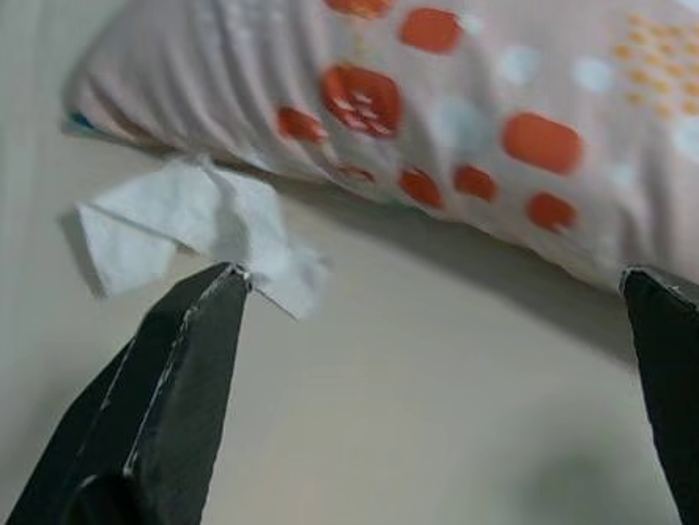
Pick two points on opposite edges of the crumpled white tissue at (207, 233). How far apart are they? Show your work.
Real span ≈ 14.1 cm
Edge pixels: (62, 217), (307, 244)
Span in the image = √((307 − 62)² + (244 − 217)²) = 246 px
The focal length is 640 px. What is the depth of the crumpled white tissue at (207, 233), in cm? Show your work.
Distance = focal length × real span ÷ span in the image = 640 × 14.1 ÷ 246 = 36.7 cm
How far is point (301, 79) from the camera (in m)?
0.33
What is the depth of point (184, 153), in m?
0.38
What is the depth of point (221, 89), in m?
0.35
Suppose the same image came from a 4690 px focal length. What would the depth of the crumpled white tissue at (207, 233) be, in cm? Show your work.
Distance = focal length × real span ÷ span in the image = 4690 × 14.1 ÷ 246 = 268.8 cm
